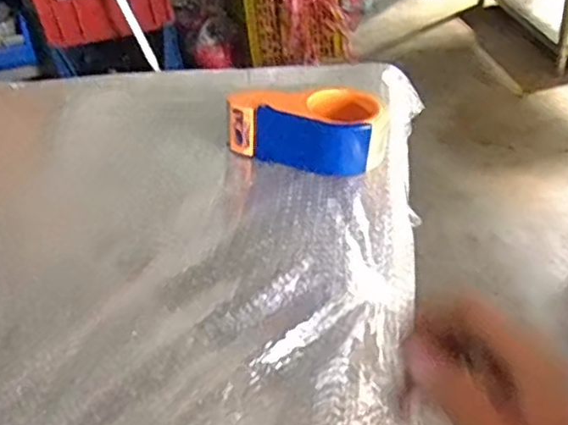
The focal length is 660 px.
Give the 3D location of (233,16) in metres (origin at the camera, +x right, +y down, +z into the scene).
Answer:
(-0.162, -0.631, 2.123)

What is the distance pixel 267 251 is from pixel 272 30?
1640 mm

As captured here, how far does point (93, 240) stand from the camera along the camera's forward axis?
561mm

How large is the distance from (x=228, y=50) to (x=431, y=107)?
1.016 metres

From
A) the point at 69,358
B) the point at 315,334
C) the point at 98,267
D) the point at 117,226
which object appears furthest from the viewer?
the point at 117,226

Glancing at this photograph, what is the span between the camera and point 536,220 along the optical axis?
2104mm

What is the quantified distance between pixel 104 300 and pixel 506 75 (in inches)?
101.35

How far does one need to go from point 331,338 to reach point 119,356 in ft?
0.460

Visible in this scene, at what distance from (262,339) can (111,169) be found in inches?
12.48

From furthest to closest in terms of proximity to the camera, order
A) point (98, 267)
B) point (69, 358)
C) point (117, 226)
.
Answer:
point (117, 226), point (98, 267), point (69, 358)

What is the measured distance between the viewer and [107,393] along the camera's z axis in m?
0.371

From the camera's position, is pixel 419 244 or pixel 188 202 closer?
pixel 188 202

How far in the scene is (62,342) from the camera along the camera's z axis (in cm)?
42.5

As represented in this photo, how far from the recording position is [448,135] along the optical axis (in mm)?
2541

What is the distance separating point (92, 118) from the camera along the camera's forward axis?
79.3 centimetres

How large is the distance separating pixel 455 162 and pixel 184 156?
1.842 metres

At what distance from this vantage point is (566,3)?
2.634 m

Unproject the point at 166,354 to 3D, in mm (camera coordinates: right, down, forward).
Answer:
(-71, 86, 410)

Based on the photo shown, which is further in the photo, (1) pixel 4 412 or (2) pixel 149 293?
(2) pixel 149 293

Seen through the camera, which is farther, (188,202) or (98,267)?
(188,202)

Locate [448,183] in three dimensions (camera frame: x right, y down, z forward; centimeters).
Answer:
(57.4, -10.2, 230.4)

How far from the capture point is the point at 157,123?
30.41 inches

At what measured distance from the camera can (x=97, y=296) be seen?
0.478 m
